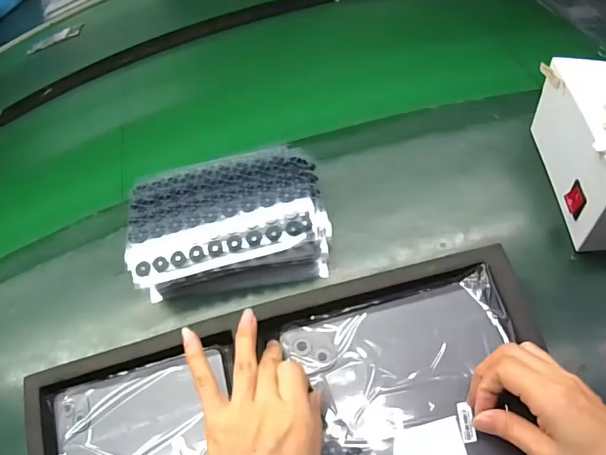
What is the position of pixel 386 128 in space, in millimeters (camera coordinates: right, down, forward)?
(86, -107, 503)

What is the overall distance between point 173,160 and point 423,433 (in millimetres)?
398

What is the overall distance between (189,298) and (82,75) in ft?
1.576

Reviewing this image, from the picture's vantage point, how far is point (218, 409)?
28.9 centimetres

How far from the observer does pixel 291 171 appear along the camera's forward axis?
423 mm

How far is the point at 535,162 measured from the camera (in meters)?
0.449

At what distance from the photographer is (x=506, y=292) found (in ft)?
1.132

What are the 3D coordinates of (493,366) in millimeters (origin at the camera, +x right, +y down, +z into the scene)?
(125, 88, 288)

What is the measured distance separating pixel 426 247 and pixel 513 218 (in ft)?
0.302

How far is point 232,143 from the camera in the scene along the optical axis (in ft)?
1.759

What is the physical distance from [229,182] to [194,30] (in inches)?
15.40

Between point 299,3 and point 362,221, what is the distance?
42.5cm

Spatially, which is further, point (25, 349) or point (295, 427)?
point (25, 349)

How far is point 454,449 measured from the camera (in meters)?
0.302

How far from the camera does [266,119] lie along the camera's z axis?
1.795 ft

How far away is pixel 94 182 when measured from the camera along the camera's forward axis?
551 mm

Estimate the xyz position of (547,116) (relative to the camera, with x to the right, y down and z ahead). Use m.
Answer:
(0.233, -0.119, 0.423)

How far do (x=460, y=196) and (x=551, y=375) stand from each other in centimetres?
22.0

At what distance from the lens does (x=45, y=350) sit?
42.1 cm
